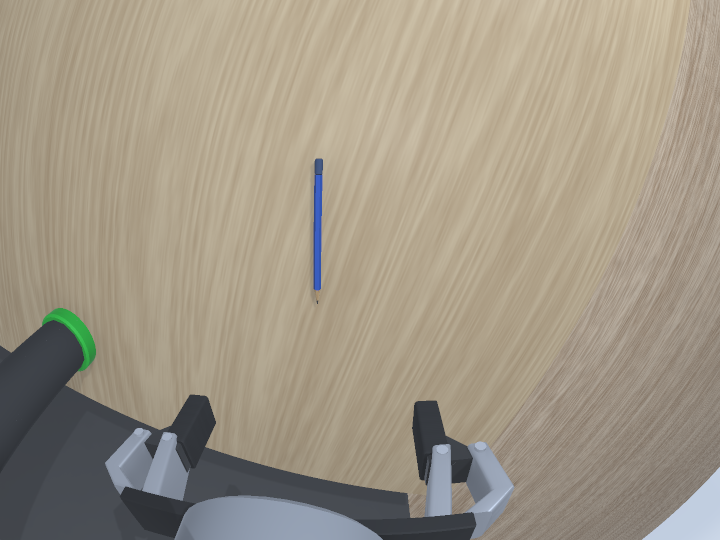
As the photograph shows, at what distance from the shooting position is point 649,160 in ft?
0.939

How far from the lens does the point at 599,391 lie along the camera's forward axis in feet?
4.352

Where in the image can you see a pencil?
[317,225]

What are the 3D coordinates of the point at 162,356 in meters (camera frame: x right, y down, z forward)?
(-0.236, 0.103, 0.376)

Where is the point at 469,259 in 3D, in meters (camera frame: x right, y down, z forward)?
(0.104, -0.010, 0.330)

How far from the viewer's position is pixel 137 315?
13.95 inches

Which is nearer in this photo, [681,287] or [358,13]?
[358,13]

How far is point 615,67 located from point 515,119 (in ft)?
0.446

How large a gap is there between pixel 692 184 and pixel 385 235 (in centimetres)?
146.9

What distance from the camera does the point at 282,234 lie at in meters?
0.320

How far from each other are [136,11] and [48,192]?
22.3cm

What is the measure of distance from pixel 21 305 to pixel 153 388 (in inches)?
9.73

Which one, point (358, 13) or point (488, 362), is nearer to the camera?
point (358, 13)

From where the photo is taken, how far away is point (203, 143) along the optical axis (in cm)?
28.6

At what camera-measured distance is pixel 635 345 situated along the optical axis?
123.3 centimetres

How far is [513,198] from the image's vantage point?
0.307 m

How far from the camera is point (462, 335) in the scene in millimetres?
363

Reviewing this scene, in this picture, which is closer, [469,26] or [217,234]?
[469,26]
